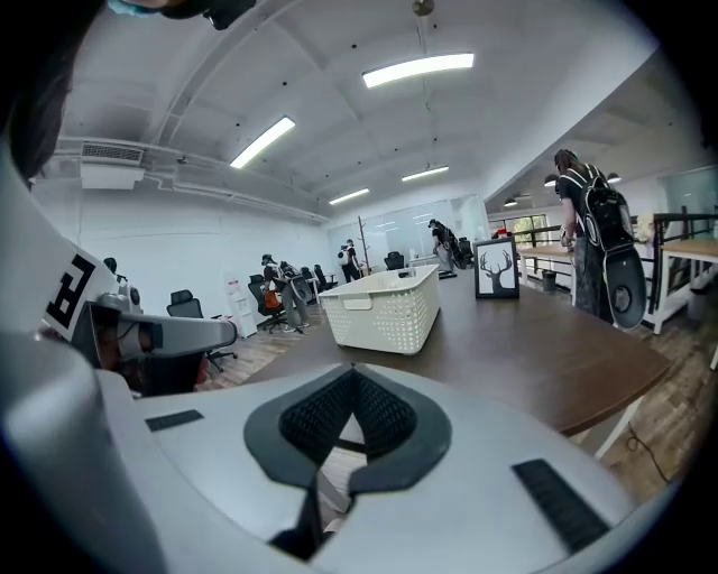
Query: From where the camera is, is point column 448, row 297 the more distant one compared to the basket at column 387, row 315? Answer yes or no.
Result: Yes
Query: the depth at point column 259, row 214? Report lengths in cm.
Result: 378.4 cm
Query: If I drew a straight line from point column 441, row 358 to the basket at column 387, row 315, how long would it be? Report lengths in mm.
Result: 135 mm
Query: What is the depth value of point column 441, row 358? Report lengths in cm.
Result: 29.0 cm
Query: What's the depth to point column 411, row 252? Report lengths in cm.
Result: 464.3 cm
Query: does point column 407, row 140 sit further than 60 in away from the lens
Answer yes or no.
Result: Yes
